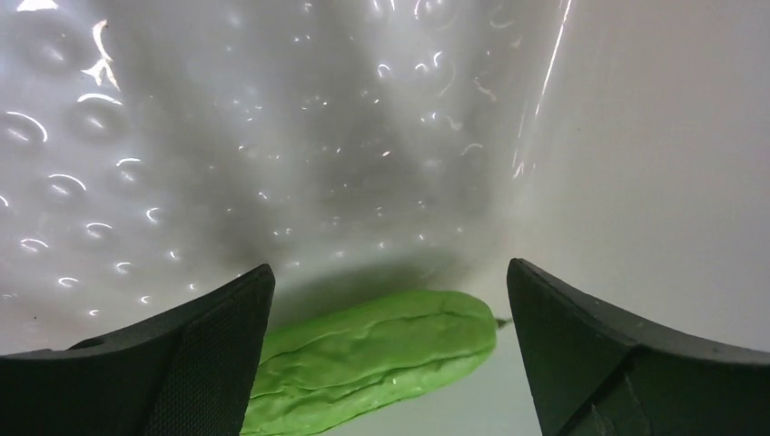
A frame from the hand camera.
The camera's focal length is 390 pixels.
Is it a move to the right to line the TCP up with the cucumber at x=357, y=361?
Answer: no
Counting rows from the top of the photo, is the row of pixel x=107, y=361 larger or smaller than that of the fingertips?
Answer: larger
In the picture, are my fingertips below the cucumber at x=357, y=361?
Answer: no
